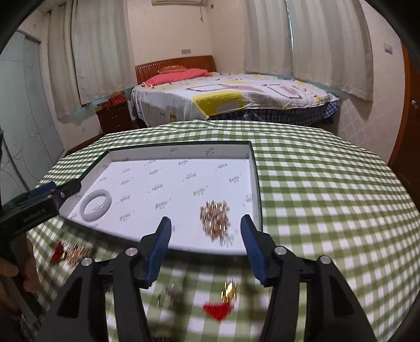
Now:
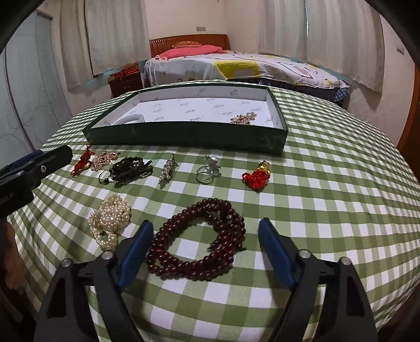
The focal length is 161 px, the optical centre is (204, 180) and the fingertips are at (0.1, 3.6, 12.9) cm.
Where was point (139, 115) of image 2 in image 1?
[106, 191]
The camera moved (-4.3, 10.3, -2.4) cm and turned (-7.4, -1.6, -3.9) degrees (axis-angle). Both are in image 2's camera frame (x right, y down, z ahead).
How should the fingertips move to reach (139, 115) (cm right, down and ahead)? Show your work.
In image 1: (106, 191)
Lens distortion: too large to triangulate
Depth ≈ 27.8 cm
Right of the camera ≈ -12.7 cm
Down from the camera ≈ -12.7 cm
From the fingertips = (right, down, depth) − fingertips = (-12.7, -12.7, 27.8) − (0.1, 3.6, 12.9) = (-12.8, -16.3, 14.9) cm
Between the fingers? no
